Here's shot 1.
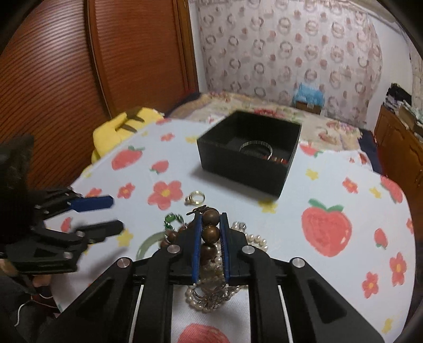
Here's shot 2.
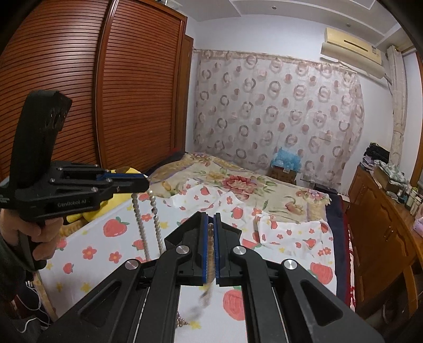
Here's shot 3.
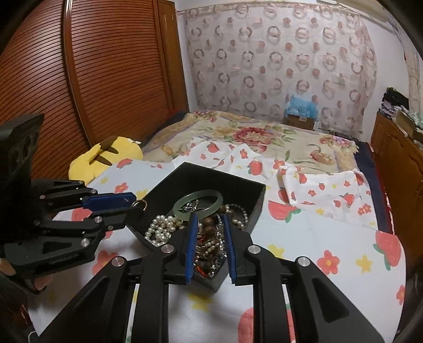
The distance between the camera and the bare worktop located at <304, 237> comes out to 18.1 centimetres.
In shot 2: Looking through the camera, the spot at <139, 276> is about 6.1 centimetres away.
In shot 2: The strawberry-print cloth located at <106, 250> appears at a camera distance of 32.0 centimetres.
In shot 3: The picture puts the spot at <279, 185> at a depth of 60.5 centimetres.
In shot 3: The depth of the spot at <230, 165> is 72.7 centimetres.
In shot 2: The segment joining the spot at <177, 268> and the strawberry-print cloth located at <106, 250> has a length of 38.2 centimetres.
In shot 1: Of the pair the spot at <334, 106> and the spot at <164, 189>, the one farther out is the spot at <334, 106>.
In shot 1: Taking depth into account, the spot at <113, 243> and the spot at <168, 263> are 16.1 centimetres apart.
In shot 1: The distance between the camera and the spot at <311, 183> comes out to 21.5 centimetres.
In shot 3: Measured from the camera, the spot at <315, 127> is 154.5 centimetres away.
